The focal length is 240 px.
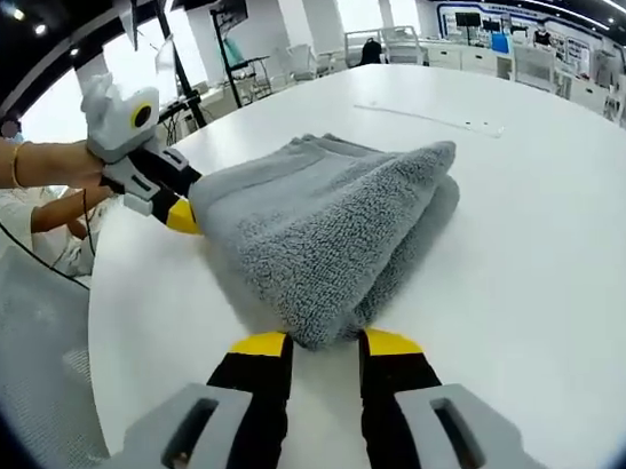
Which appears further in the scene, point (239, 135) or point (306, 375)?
point (239, 135)

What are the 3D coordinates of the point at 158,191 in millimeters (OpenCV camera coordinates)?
(-154, -41, 203)

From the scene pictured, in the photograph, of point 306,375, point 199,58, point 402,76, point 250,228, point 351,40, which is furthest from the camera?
point 199,58

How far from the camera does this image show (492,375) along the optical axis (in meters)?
0.091

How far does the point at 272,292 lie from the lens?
11.6cm

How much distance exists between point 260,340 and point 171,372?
116 mm

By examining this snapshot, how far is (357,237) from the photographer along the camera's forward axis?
0.120 meters

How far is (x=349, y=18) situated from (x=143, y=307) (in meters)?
5.980

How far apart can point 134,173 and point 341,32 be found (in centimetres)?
514.4

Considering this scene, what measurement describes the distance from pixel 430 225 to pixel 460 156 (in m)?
0.137

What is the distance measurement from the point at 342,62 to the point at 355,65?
453 mm

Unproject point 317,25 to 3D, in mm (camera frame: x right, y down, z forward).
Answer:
(60, -3808, 3194)

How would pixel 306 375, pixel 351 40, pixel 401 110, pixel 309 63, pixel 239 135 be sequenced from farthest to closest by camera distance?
pixel 309 63
pixel 351 40
pixel 239 135
pixel 401 110
pixel 306 375

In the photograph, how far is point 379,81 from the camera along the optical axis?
590mm

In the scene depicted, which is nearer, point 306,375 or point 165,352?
point 306,375

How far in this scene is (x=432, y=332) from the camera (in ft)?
0.406

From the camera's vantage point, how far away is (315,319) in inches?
4.18

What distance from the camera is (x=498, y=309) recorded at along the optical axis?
0.382 feet

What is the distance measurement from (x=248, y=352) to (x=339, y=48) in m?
5.073

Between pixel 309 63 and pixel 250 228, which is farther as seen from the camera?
pixel 309 63

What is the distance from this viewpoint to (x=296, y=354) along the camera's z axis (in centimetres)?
13.6

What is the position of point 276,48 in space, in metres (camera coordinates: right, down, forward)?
(-0.788, -3.844, 3.890)

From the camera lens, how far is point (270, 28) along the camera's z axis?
11.727 feet
